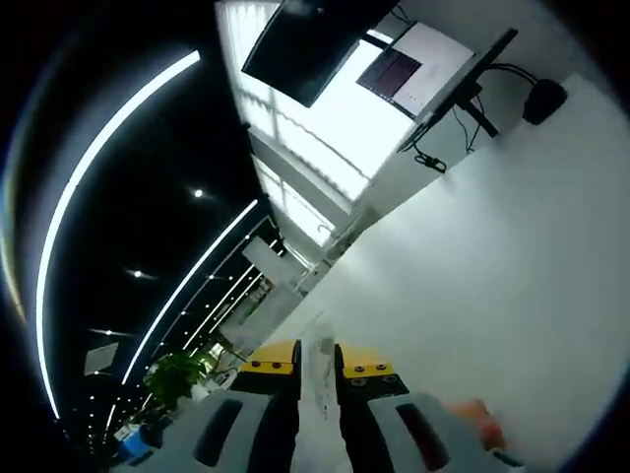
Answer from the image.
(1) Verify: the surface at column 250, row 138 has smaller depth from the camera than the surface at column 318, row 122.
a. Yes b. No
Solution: b.
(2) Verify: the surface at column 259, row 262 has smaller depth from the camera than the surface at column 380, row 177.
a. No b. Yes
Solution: a.
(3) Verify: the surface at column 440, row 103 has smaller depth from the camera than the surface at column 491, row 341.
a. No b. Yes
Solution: a.
